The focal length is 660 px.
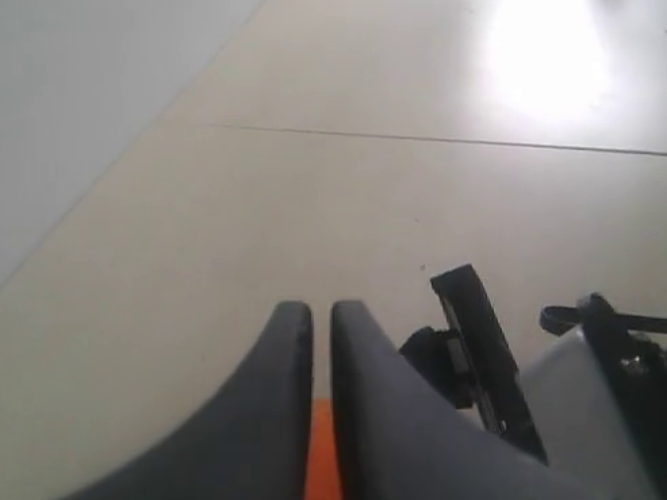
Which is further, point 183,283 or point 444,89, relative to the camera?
point 444,89

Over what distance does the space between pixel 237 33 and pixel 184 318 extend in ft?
1.714

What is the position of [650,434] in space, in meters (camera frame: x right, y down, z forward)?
(0.083, 0.048, 0.182)

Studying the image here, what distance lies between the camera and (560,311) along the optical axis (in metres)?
0.327

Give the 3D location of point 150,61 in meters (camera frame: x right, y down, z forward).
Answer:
(-0.217, -0.224, 0.776)

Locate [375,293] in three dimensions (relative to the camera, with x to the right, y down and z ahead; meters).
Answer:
(0.034, 0.036, 0.552)

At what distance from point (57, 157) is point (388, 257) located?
348 mm

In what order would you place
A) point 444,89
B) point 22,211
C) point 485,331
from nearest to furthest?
point 485,331 < point 22,211 < point 444,89

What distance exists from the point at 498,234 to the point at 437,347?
305 millimetres

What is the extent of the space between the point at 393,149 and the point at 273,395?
2.046ft

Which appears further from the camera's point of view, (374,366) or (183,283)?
(183,283)

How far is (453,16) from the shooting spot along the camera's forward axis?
884 millimetres

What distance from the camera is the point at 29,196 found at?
0.635m

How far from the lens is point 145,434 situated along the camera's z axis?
0.488 metres

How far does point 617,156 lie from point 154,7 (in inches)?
21.05

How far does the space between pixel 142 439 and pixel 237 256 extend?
18.3cm

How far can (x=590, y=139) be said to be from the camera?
2.166 feet

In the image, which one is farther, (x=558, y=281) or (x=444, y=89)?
(x=444, y=89)

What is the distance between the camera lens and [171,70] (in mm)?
817

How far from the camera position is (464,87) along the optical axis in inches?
29.78

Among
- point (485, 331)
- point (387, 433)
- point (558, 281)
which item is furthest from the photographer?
point (558, 281)

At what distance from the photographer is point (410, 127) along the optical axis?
0.714 meters

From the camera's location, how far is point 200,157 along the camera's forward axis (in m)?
0.724
